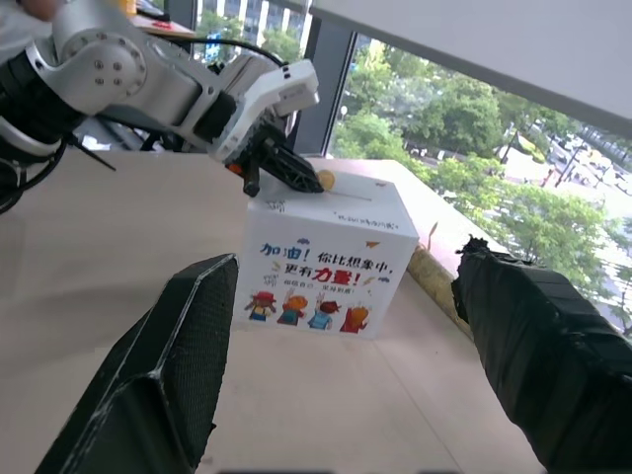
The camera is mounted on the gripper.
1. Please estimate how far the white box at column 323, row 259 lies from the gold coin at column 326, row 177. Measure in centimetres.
approximately 9.7 centimetres
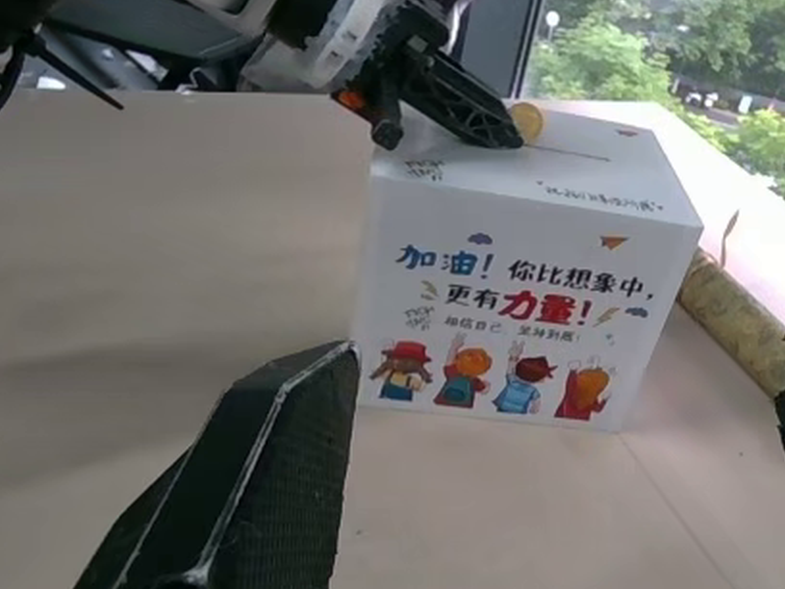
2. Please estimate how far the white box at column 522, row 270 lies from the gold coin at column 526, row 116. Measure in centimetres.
approximately 9.7 centimetres
